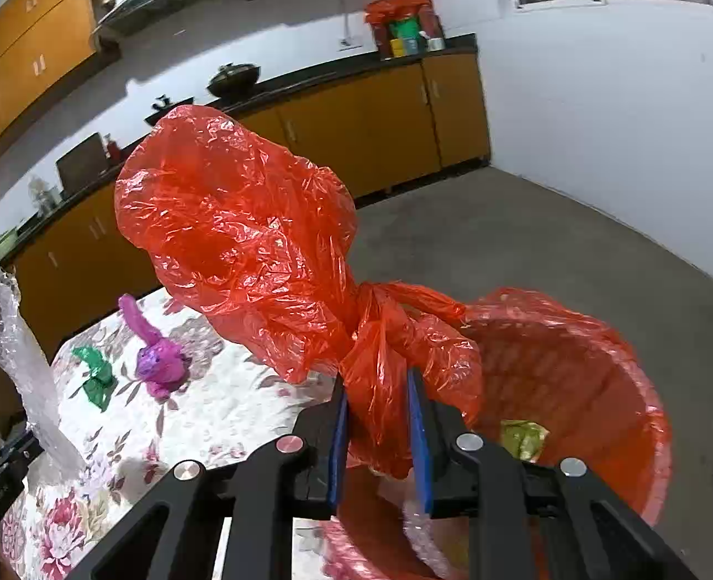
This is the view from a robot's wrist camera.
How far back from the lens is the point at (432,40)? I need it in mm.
1627
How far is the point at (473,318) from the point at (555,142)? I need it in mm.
1534
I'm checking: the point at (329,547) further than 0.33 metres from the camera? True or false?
False.
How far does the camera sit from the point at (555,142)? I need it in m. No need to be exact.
1.35
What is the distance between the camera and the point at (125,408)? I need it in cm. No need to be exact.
34
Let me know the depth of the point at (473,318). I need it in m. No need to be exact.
0.31
